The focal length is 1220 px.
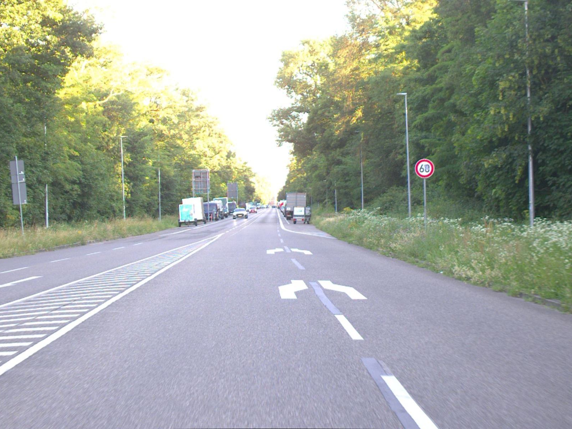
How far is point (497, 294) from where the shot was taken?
74.5 feet

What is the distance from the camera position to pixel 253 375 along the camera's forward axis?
11.5m

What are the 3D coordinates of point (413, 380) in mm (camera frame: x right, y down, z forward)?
(1164, 1511, 11227)

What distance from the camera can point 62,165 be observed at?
73.9 m

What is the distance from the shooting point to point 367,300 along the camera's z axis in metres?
20.8

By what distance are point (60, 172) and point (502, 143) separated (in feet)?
114

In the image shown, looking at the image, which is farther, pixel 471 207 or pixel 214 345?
pixel 471 207

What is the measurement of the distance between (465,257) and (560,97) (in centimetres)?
1261

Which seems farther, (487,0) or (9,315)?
(487,0)

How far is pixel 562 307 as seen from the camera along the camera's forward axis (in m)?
18.8

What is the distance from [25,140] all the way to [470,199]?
22.8m

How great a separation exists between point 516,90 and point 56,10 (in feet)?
88.3

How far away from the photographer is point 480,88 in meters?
50.3

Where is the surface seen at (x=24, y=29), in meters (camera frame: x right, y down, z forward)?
(-12.50, -8.79, 58.38)

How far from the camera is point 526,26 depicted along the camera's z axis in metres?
41.2

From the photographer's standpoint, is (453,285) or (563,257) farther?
(453,285)

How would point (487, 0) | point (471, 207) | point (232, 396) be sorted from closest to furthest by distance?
point (232, 396) → point (487, 0) → point (471, 207)

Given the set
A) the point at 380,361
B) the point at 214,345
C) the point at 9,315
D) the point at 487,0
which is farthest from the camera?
the point at 487,0

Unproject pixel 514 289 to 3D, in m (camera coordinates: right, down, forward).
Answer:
(4.11, 1.33, 22.11)

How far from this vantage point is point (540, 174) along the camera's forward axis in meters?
42.5

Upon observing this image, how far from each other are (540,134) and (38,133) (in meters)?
40.3

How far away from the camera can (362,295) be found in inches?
871

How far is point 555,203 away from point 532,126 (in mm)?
4204
